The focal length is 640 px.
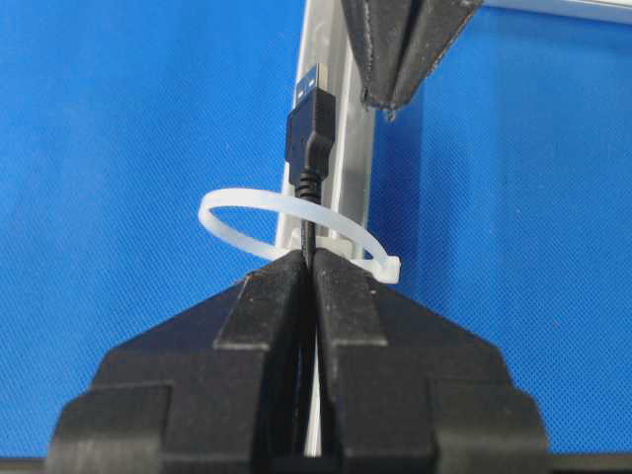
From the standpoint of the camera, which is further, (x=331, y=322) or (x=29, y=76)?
(x=29, y=76)

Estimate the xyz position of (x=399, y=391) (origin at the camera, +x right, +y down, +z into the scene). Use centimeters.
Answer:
(1.1, 1.8, 8.1)

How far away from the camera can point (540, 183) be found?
25.4cm

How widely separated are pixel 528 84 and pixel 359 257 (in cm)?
12.7

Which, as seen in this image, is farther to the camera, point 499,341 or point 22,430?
point 499,341

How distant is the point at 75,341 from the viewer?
0.217 m

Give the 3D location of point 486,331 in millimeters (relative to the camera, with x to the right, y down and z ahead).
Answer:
(62, 30, 229)

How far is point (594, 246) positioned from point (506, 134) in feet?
0.185

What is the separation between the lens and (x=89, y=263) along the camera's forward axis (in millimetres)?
228

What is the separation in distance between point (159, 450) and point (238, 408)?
1.1 cm

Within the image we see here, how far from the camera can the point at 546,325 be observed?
0.757ft

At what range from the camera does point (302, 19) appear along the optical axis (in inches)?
10.87

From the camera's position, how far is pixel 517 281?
237mm

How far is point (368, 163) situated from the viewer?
219 millimetres

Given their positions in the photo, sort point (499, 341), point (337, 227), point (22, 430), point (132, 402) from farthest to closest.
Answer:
point (499, 341) → point (22, 430) → point (337, 227) → point (132, 402)

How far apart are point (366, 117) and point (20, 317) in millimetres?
138

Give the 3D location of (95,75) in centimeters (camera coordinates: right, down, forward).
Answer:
(-8.7, -6.9, 25.9)

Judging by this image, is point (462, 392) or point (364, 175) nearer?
point (462, 392)

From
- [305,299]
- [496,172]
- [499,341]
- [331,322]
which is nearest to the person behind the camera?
[331,322]

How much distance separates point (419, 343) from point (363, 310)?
0.014 m

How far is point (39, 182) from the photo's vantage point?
0.239 metres

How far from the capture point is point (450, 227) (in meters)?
0.243

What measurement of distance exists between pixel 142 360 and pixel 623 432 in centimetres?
18.9
